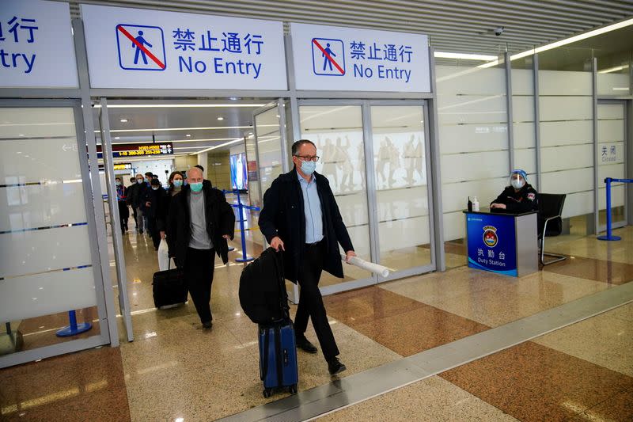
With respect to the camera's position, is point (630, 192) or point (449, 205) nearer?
point (449, 205)

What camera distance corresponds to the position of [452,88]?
243 inches

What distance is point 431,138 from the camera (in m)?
5.70

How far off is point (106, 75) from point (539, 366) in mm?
4195

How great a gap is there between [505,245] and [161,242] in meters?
4.38

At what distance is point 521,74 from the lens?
271 inches

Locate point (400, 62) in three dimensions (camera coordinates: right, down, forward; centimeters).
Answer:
(104, -184, 534)

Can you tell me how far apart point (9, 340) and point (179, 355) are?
148cm

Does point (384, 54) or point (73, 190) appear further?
point (384, 54)

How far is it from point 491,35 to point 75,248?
21.7 ft

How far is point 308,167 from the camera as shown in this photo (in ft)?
10.4

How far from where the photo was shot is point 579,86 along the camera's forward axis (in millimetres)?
7422

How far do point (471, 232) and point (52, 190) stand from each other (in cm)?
489

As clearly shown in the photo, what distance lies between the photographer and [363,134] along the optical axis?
17.4ft

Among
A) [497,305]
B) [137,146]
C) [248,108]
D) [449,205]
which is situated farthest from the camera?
[137,146]

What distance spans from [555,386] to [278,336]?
1.81 metres

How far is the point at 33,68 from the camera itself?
3541mm

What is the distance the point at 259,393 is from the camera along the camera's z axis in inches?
116

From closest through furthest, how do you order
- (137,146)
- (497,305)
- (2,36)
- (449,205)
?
(2,36) < (497,305) < (449,205) < (137,146)

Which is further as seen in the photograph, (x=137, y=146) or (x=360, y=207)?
(x=137, y=146)

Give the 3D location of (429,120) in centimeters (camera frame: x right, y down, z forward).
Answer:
(149, -119, 570)

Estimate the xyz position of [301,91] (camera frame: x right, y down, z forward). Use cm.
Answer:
(-17, -132, 475)

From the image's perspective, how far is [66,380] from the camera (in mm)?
3346
